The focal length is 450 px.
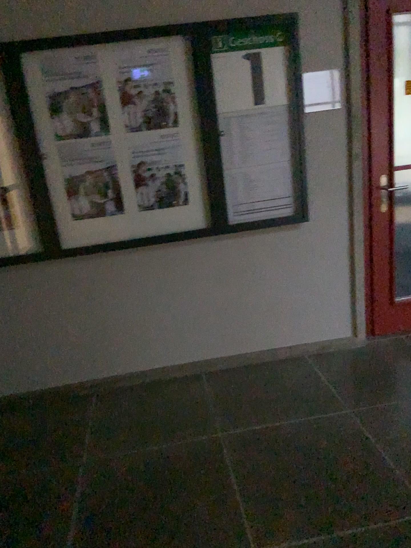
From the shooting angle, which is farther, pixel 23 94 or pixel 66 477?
pixel 23 94

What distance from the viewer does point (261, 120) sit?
2578 millimetres

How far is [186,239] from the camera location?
270cm

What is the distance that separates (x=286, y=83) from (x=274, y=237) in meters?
0.88

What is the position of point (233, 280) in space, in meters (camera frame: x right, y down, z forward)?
(0.18, 0.08, 2.81)

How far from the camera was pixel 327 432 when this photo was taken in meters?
2.18

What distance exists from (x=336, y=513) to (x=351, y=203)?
178 cm

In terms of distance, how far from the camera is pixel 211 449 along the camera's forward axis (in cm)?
217

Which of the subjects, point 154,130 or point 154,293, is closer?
point 154,130

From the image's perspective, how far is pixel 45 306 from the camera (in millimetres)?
2678

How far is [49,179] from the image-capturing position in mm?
2467

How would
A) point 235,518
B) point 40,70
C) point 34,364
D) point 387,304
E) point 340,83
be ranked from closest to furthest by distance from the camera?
point 235,518, point 40,70, point 340,83, point 34,364, point 387,304

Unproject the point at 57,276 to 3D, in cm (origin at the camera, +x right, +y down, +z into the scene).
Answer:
(-86, 5, 265)

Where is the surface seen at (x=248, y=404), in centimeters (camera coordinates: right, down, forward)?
(24, 75, 248)

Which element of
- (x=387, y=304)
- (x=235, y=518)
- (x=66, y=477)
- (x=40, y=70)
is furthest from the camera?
(x=387, y=304)

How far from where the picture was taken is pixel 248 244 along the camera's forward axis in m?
2.77

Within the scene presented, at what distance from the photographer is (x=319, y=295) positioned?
9.57ft

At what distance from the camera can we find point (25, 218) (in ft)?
8.23

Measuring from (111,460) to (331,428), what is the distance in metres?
1.07

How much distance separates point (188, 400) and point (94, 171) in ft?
4.58

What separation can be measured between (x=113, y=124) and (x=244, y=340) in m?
1.52

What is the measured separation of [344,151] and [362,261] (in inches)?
28.6

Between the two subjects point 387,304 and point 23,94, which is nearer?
point 23,94
